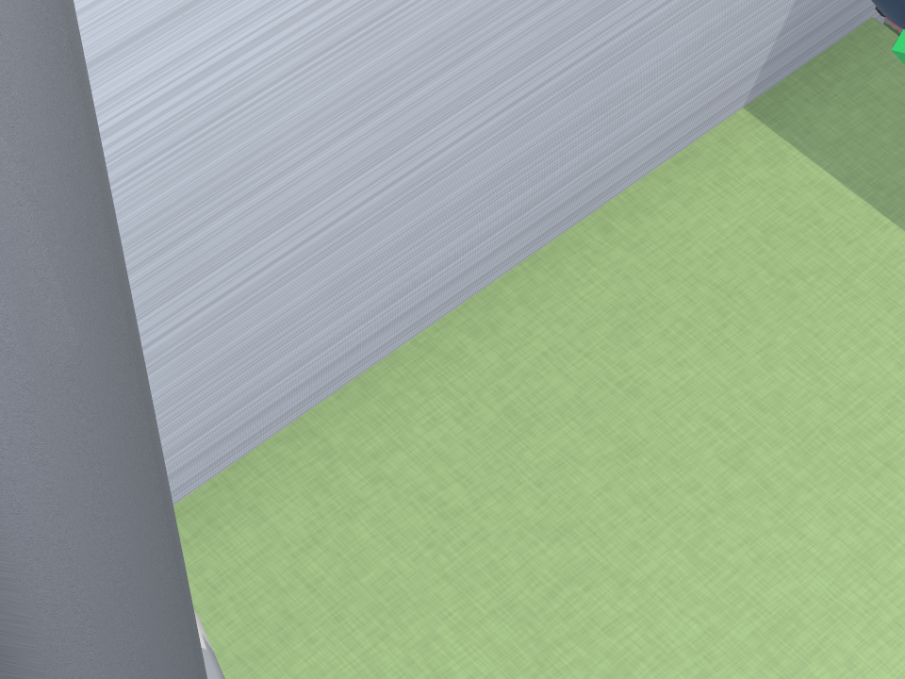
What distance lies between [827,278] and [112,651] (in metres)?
0.574

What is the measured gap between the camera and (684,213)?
1.237 m

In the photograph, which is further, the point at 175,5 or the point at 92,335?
the point at 175,5

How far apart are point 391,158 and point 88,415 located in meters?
0.446

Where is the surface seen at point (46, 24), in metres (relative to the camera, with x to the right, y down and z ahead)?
(-0.091, -0.070, 0.546)

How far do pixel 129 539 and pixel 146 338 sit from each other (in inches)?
13.21

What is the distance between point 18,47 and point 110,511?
0.183 meters

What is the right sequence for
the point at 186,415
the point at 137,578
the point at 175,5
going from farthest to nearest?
1. the point at 186,415
2. the point at 175,5
3. the point at 137,578

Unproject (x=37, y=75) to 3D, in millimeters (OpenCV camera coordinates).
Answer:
(-94, -60, 550)

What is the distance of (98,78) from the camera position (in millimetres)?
899

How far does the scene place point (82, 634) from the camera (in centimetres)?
71.6

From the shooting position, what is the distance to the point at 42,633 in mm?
711

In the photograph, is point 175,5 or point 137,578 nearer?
point 137,578

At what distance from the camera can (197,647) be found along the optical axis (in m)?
0.800

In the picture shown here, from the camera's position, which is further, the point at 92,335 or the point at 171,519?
the point at 171,519

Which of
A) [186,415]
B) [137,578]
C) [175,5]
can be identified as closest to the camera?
[137,578]

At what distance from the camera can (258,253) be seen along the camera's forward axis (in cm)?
104.6

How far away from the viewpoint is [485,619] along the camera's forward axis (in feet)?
3.578

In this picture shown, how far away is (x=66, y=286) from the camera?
1.977 feet

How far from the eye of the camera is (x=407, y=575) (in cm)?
110.4

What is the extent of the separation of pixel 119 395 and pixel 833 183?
26.24 inches

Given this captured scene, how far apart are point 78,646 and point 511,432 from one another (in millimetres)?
456

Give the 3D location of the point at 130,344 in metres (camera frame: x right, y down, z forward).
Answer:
(-0.087, 0.001, 0.655)
